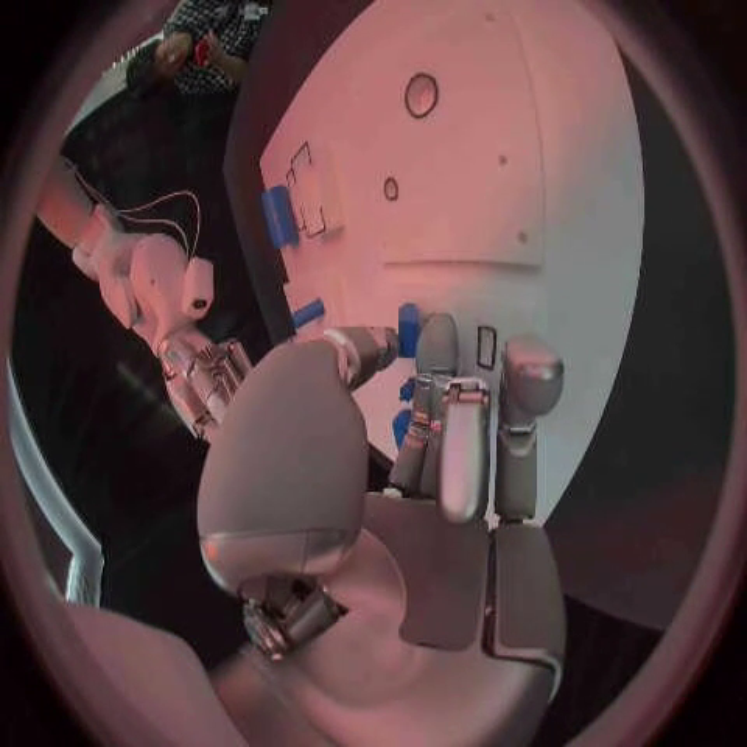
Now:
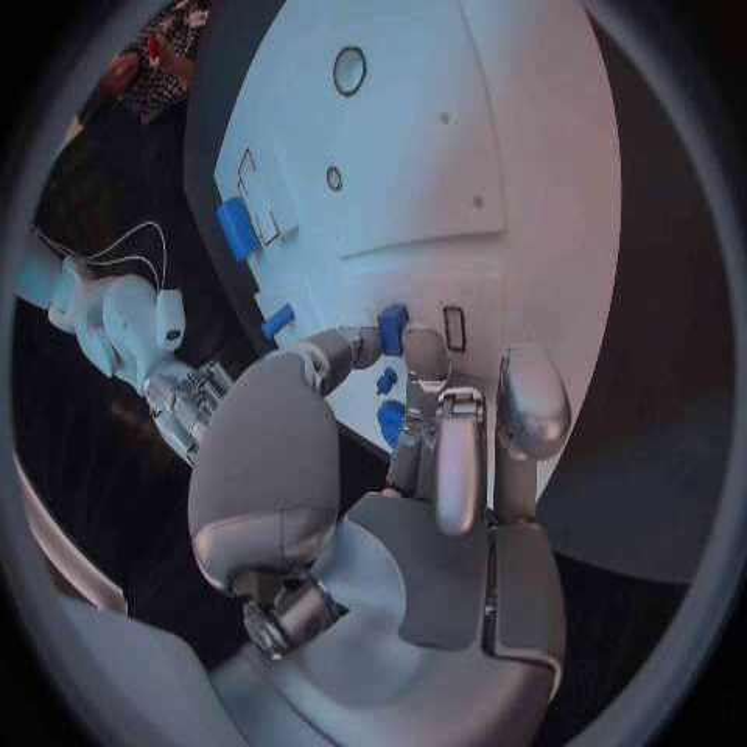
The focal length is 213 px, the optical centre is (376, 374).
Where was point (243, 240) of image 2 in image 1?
[283, 229]
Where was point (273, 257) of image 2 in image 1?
[311, 251]
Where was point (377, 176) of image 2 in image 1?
[433, 196]
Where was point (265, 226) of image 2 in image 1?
[311, 219]
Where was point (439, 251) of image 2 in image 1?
[481, 274]
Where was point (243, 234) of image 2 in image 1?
[284, 223]
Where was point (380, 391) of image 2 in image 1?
[403, 398]
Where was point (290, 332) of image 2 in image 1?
[316, 327]
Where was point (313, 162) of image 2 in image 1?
[371, 170]
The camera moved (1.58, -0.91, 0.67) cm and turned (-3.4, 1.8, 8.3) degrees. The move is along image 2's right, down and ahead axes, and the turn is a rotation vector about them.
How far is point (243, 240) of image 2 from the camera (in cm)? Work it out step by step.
Same point in image 1: (283, 229)
Lens distortion: too large to triangulate
Depth by eye ≈ 18.5 cm
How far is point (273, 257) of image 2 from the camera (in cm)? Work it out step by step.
Same point in image 1: (311, 251)
Lens distortion: too large to triangulate
Depth by eye ≈ 20.0 cm
